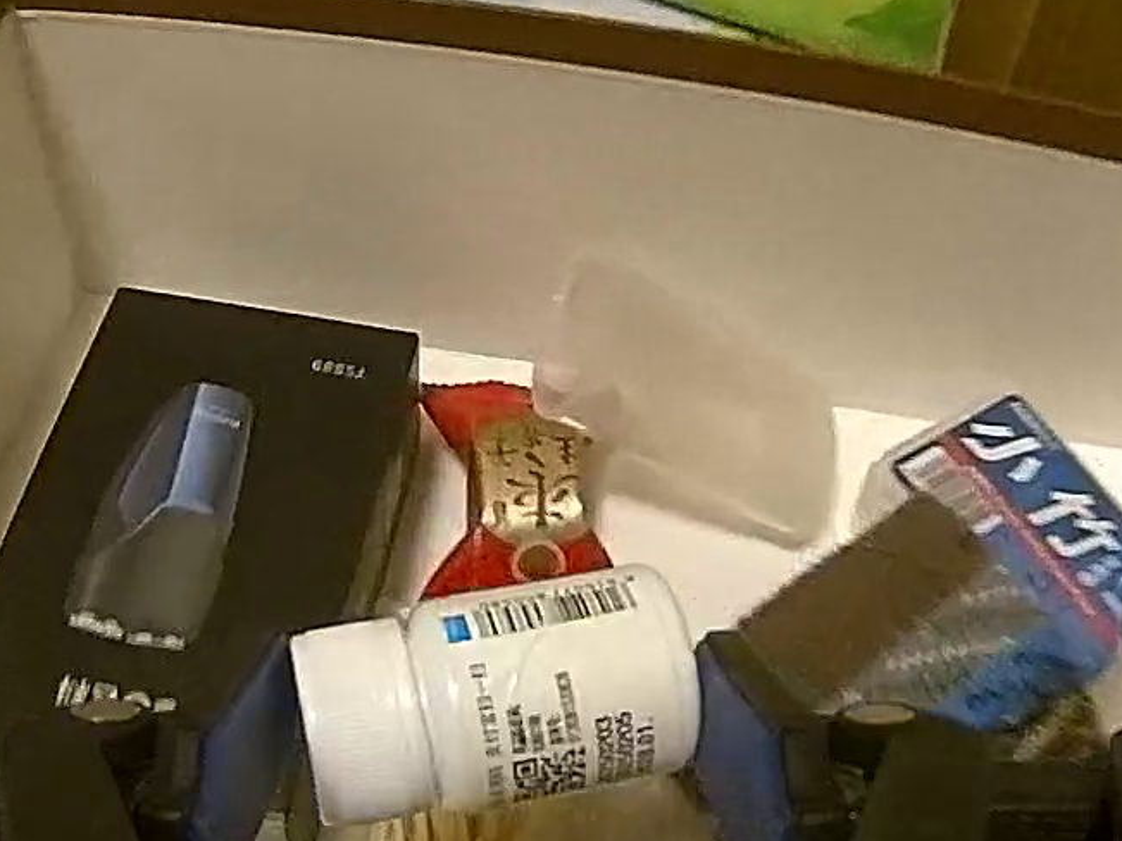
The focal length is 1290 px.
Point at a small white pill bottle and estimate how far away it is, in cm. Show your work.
Location: (564, 683)
Opposite edges: (303, 730), (692, 665)
Span in the image = √((692 - 303)² + (730 - 665)²) = 394 px
Real span ≈ 4.4 cm
Distance = focal length · real span / span in the image = 1290 · 4.4 / 394 = 14.4 cm
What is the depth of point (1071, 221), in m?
0.288
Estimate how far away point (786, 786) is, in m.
0.107
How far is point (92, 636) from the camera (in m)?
0.253
